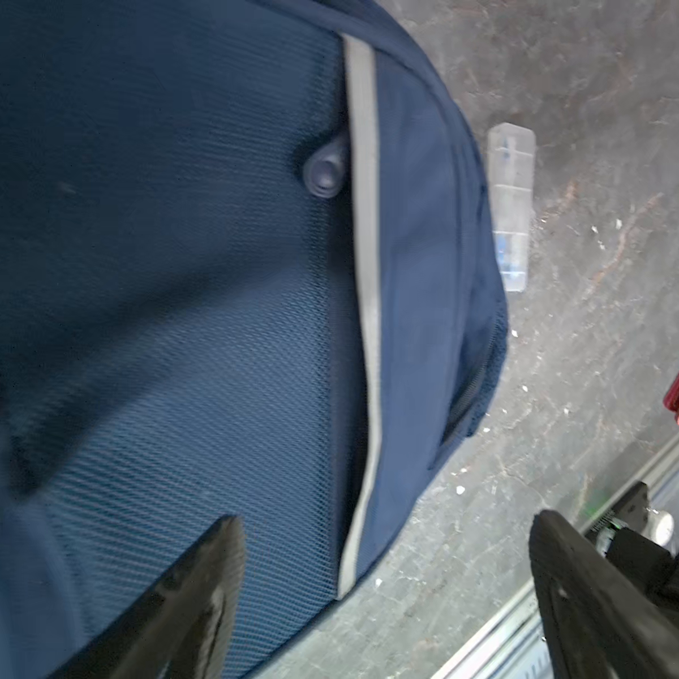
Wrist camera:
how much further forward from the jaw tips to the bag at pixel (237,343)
The bag at pixel (237,343) is 5.3 cm ahead.
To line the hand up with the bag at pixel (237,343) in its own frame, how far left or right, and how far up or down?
Go 5.1 cm to the left and 2.4 cm up.
